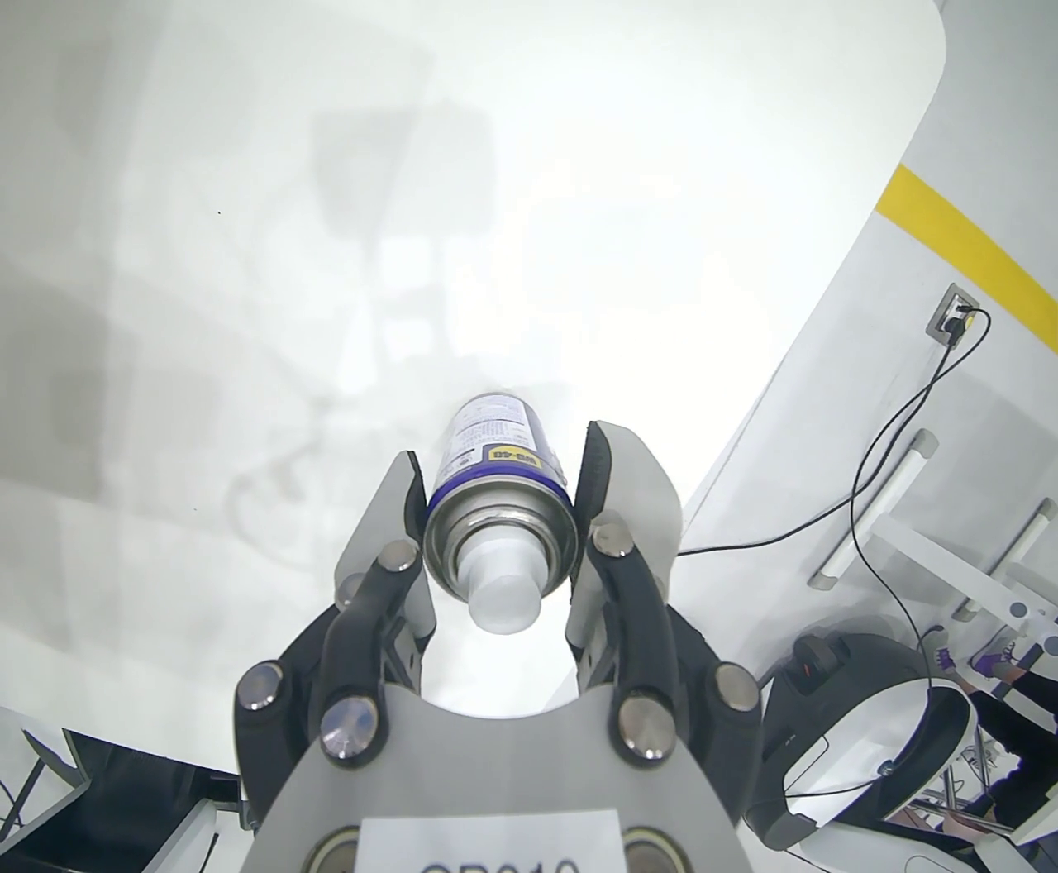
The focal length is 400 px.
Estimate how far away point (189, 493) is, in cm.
19.8
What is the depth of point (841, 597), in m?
1.080
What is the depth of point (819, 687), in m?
1.049
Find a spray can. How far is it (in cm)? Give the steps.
Position in the image: (501, 528)
Opposite edges: (433, 496), (576, 532)
Size in pixels = √((576 − 433)² + (532 − 496)²) = 147 px
Actual size ≈ 3.8 cm
Distance from the camera = focal length × actual size / size in pixels = 400 × 3.8 / 147 = 10.3 cm
